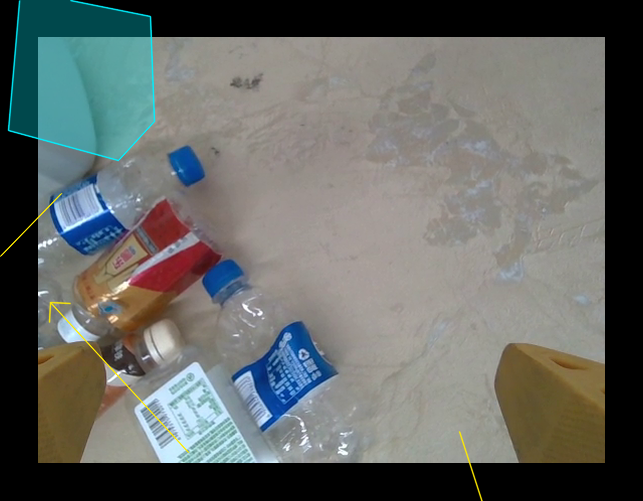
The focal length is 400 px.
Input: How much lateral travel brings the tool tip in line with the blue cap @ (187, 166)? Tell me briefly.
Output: Estimate: 90 millimetres to the left.
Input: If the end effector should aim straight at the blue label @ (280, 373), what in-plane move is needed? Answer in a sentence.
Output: 12 millimetres to the left and 124 millimetres down should do it.
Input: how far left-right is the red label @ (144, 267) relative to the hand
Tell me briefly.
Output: About 107 millimetres to the left.
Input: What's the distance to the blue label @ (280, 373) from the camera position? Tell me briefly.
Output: Roughly 245 millimetres.
